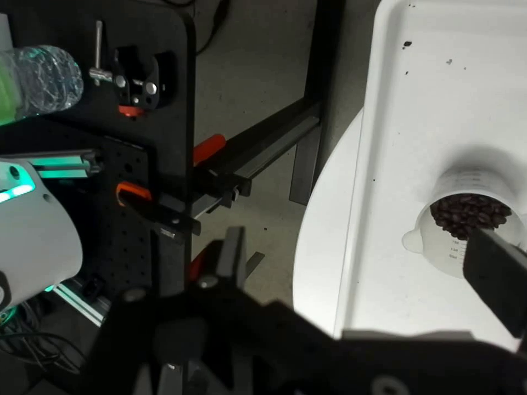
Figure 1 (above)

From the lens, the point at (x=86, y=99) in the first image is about 0.42 meters away.
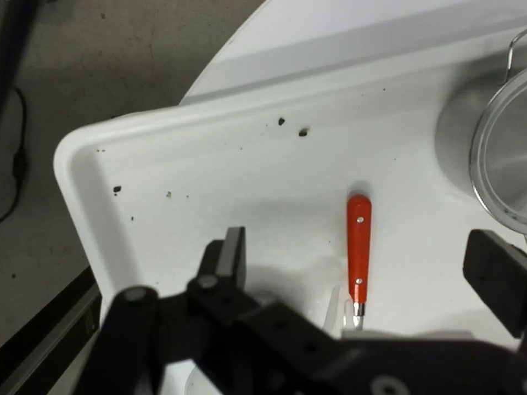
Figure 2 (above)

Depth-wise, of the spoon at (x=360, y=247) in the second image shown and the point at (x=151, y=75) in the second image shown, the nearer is the spoon at (x=360, y=247) in the second image shown.
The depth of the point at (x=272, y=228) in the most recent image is 0.31 meters.
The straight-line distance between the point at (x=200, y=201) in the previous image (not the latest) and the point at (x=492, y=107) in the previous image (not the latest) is 0.30 meters.
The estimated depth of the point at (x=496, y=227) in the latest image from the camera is 0.31 meters.
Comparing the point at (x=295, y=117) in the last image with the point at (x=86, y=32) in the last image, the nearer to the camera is the point at (x=295, y=117) in the last image.
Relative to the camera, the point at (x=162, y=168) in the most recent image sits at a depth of 0.30 meters.
